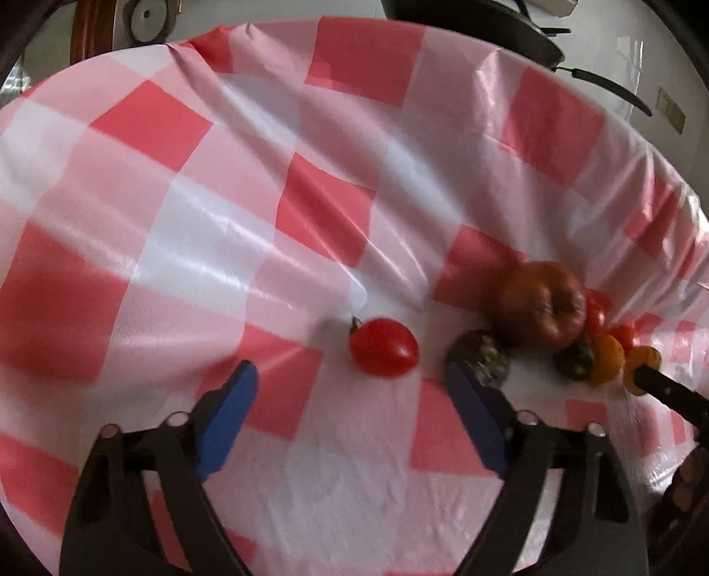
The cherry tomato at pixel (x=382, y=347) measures 1.4 in across.
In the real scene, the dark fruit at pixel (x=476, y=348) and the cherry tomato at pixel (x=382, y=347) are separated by 2.1 in, point to point.
